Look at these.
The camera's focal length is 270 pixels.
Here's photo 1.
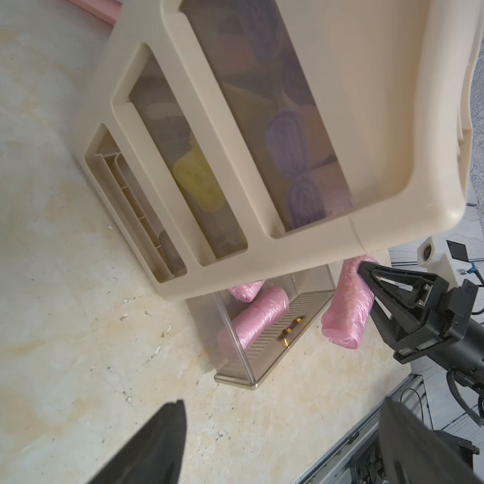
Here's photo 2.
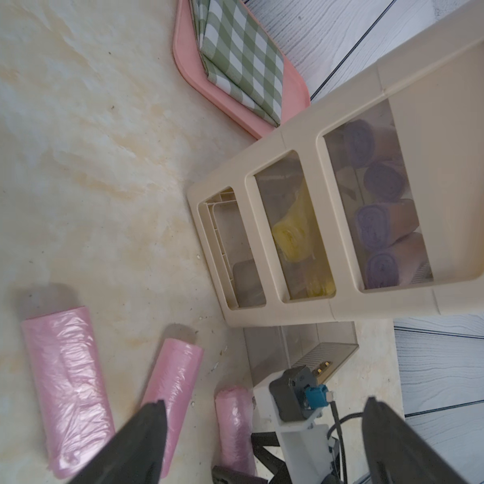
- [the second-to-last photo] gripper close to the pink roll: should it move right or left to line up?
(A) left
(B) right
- (B) right
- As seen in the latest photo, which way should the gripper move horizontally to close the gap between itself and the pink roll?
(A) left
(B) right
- (A) left
